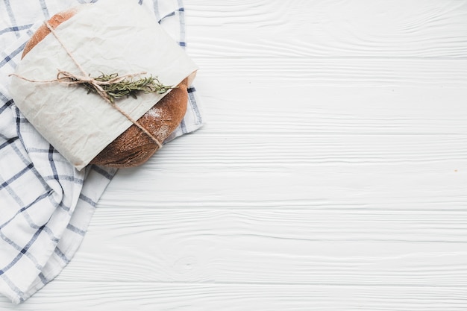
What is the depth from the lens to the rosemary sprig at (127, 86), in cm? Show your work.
Opposite edges: (77, 84), (176, 86)
Real size parallel to the image plane: about 18.1 cm
Size in pixels = sqrt((176 - 77)^2 + (86 - 84)^2) = 99 px
Focal length: about 420 px
Distance from the camera = focal length * real size / size in pixels = 420 * 18.1 / 99 = 76.8 cm
